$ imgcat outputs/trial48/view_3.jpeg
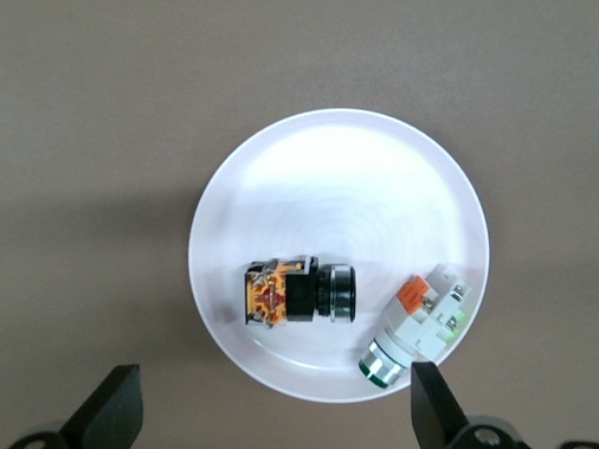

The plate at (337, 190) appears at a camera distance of 29 cm.
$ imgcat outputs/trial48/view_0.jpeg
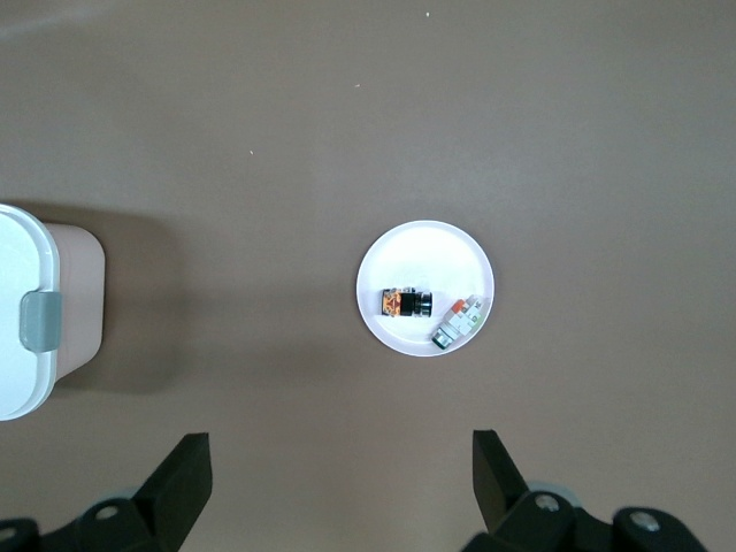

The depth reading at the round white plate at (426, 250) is 61 cm.
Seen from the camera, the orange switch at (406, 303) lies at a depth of 59 cm.
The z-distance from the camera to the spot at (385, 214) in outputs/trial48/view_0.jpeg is 61 cm.
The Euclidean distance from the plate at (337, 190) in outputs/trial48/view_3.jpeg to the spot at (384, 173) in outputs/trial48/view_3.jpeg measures 3 cm.
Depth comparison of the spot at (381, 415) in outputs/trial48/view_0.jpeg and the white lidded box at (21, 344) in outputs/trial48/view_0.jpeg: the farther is the spot at (381, 415) in outputs/trial48/view_0.jpeg.
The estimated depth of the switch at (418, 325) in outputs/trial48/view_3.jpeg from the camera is 27 cm.
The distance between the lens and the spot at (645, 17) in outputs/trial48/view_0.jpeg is 57 cm.
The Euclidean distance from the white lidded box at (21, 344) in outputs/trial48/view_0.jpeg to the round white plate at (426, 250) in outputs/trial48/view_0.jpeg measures 48 cm.
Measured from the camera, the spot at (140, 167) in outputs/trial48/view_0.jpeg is 61 cm away.
